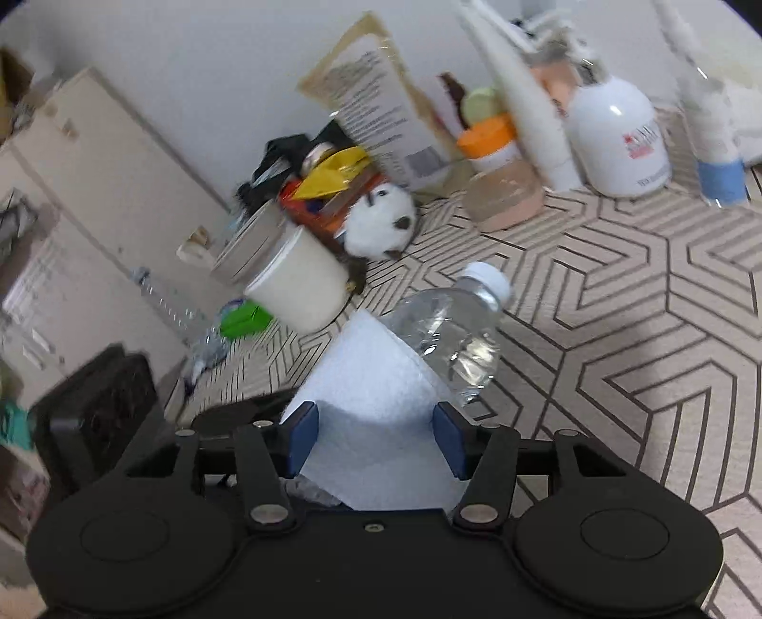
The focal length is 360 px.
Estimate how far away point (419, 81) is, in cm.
39.3
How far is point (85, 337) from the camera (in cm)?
77.1
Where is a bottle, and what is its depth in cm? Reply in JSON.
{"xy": [448, 325], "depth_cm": 17.0}
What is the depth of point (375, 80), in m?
0.301
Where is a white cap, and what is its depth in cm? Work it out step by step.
Position in the image: (485, 274)
Edges: (468, 264), (510, 295)
Span in the image = √((510 − 468)² + (295 − 264)²) = 52 px
True span ≈ 2.9 cm
Distance = focal length × true span / span in the image = 360 × 2.9 / 52 = 20.1 cm
